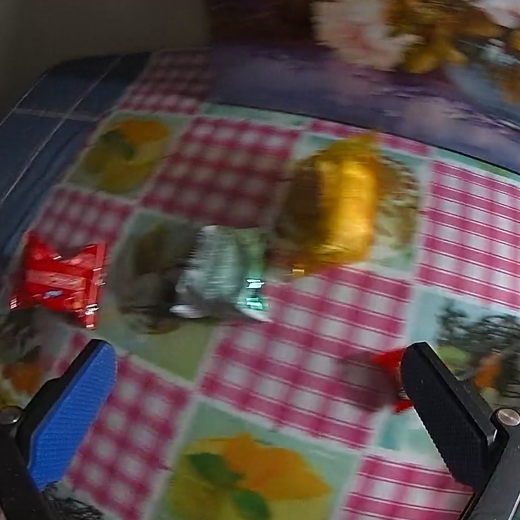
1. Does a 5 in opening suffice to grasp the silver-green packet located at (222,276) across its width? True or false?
true
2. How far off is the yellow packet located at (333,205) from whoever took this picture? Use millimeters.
220 mm
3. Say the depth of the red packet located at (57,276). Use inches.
9.6 in
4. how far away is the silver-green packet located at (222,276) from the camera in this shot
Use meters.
0.230 m
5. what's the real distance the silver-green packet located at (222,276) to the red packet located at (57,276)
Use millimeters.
137 mm
